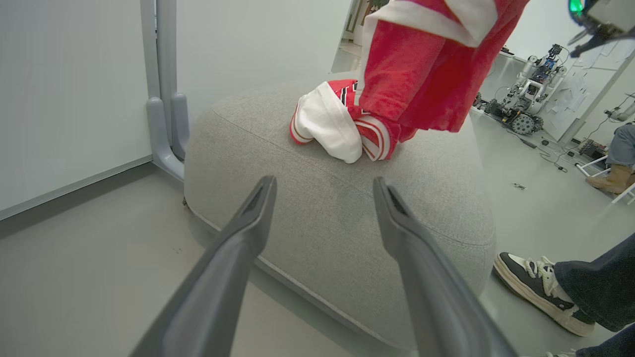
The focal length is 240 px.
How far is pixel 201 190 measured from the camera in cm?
45.1

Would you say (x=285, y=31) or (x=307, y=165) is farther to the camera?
(x=285, y=31)

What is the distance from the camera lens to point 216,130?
16.06 inches

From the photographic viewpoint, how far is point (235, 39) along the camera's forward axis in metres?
0.715

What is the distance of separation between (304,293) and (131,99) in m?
0.565

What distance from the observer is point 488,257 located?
325 mm

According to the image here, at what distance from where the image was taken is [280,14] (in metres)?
0.825

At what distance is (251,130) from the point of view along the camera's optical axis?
393 mm

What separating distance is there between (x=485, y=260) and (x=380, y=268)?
140 mm

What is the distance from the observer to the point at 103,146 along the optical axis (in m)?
0.526

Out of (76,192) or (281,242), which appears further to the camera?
(76,192)

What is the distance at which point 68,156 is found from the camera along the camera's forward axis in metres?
0.471

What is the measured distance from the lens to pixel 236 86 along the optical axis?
812 mm

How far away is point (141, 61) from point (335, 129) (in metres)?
0.483

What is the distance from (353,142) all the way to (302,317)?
1.255 ft

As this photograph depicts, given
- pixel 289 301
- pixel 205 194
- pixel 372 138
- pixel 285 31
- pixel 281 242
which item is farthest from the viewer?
pixel 285 31

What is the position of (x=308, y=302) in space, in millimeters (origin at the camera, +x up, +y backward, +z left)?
(-286, -520, 22)

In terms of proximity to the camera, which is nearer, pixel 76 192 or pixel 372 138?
pixel 372 138

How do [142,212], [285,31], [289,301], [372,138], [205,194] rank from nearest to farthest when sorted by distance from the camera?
[372,138] → [205,194] → [289,301] → [142,212] → [285,31]

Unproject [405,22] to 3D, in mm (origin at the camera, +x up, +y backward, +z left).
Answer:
(121, -195, -71)

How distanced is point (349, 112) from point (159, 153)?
55.9 cm

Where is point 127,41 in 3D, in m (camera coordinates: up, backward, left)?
(0.263, -0.477, 0.390)

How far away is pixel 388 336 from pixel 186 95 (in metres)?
0.727
